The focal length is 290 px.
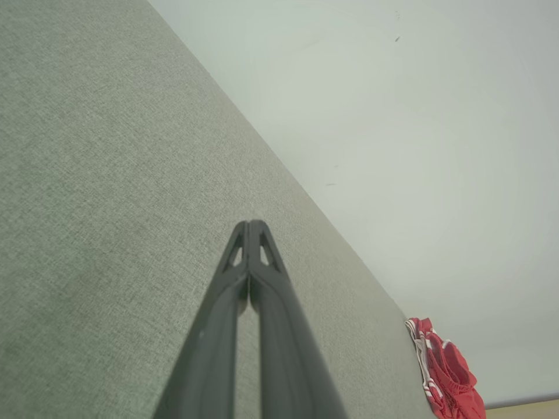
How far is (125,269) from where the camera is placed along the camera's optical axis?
0.176 metres

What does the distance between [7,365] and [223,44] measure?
22.23 inches

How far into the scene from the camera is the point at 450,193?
679mm

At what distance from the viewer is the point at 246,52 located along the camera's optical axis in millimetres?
531

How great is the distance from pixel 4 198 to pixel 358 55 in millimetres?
567

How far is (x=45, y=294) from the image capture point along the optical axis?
5.15 inches

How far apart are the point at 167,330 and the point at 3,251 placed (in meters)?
0.105

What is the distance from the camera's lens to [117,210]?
19.0 cm

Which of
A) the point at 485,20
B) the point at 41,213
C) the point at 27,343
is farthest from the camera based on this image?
the point at 485,20

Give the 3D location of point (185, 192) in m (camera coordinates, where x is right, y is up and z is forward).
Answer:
(-0.086, 0.016, 0.252)

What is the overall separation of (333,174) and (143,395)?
0.581m

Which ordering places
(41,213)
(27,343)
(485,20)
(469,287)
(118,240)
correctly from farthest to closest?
(469,287)
(485,20)
(118,240)
(41,213)
(27,343)

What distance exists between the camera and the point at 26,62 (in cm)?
18.3

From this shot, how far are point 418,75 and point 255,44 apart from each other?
0.305 m

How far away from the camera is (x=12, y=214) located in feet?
0.438

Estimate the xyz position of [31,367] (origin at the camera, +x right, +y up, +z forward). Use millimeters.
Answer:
(-116, -74, 112)

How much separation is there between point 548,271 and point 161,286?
97.6 centimetres

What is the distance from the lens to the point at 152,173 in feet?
0.758

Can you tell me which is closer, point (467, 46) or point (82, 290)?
point (82, 290)

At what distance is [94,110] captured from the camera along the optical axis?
21.3 centimetres

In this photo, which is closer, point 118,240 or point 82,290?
point 82,290

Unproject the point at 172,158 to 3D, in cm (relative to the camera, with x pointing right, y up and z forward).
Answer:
(-10.0, 4.8, 25.7)
